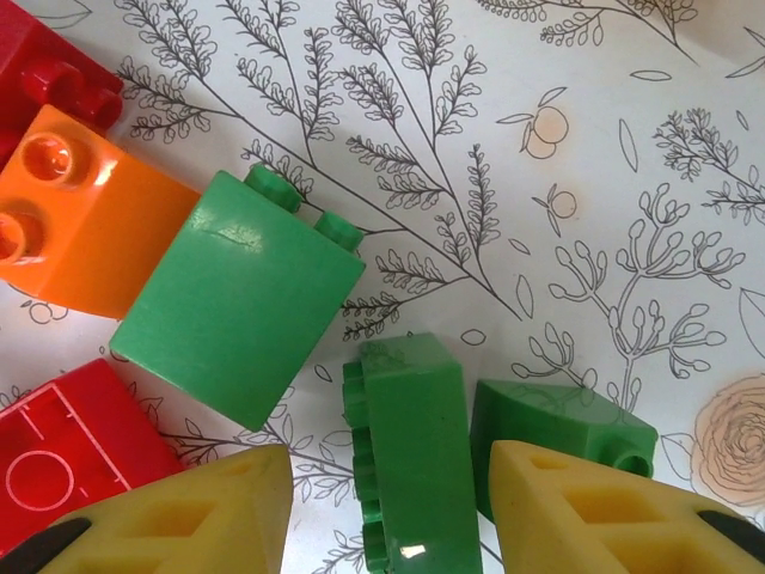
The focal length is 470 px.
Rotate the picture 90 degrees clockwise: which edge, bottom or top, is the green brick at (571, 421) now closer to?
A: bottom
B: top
A

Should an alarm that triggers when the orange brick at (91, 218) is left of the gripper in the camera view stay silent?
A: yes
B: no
B

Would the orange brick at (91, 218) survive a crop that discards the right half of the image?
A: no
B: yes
B

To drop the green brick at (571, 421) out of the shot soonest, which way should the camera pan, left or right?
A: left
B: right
A

